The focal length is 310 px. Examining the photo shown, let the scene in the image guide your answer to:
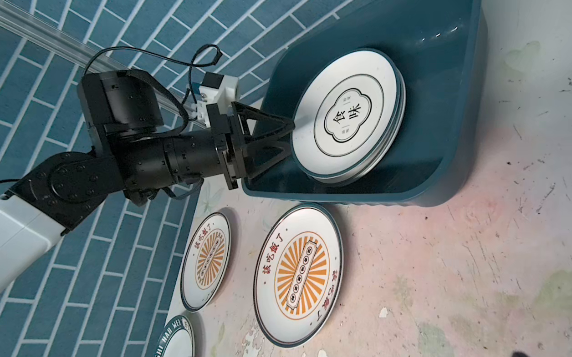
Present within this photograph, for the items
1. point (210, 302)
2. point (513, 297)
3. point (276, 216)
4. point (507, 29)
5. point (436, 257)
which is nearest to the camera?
point (513, 297)

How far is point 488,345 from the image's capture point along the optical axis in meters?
0.223

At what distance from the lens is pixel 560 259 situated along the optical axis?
20.2cm

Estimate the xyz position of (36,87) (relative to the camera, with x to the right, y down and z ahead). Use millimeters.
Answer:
(-474, -164, 732)

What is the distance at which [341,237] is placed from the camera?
1.305 ft

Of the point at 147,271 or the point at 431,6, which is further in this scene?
the point at 147,271

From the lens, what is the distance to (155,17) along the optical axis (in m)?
0.642

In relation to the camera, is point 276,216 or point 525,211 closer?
point 525,211

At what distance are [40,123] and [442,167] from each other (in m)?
0.776

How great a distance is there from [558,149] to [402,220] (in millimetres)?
162

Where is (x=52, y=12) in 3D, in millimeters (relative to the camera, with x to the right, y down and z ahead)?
(-424, -290, 703)

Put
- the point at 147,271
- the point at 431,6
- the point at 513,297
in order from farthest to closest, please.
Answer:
the point at 147,271 > the point at 431,6 > the point at 513,297

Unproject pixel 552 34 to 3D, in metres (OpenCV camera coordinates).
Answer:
(0.264, -0.135, 0.264)

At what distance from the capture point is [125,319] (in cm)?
73.7

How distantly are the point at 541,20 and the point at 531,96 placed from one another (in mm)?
84

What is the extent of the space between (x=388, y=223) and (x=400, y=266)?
52 millimetres

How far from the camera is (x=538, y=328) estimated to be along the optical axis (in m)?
0.200

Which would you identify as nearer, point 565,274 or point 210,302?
point 565,274

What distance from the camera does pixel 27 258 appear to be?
32.5 cm

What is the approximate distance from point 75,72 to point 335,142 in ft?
2.076

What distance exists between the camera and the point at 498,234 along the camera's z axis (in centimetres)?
24.4

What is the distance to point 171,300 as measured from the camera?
74.0cm

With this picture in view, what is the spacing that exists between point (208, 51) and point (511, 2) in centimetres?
54.8
